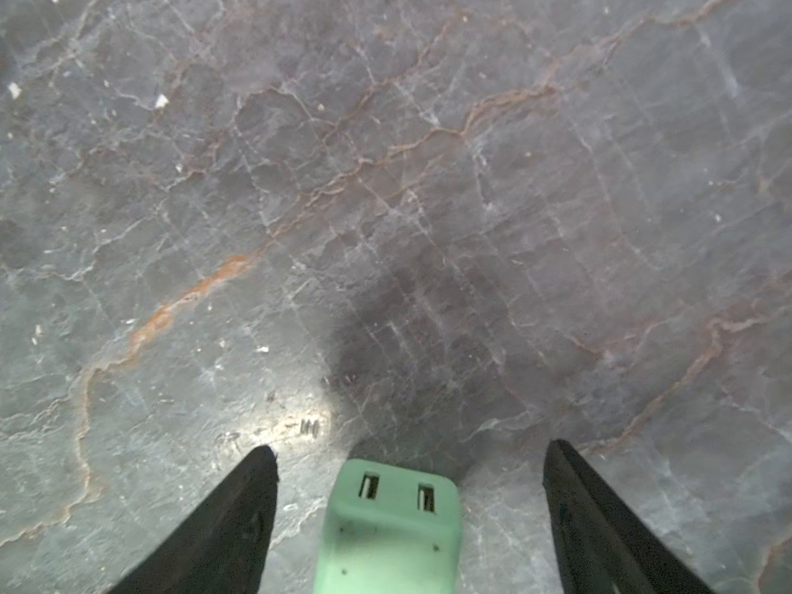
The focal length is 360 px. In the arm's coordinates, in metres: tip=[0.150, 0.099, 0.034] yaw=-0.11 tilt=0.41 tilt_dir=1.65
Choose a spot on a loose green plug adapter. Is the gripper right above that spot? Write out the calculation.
Loose green plug adapter: pixel (390, 524)
Where the gripper would land: (415, 422)
Offset right in the image: about -0.005 m
Offset up in the image: about -0.018 m
Image right, in the arm's axes = (cos(yaw), sin(yaw)) = (cos(-0.11), sin(-0.11)) = (0.994, -0.110)
Image up, in the arm's axes = (-sin(yaw), cos(yaw)) = (0.110, 0.994)
Move = offset right * image right + offset up * image up = -0.005 * (0.994, -0.110) + (-0.018) * (0.110, 0.994) = (-0.007, -0.017) m
New position = tip + move = (0.150, 0.099) + (-0.007, -0.017) = (0.143, 0.082) m
Length of the move = sqrt((-0.007)^2 + (-0.017)^2) = 0.018 m
Lined up (within 0.02 m)? 0.018 < 0.02, so yes
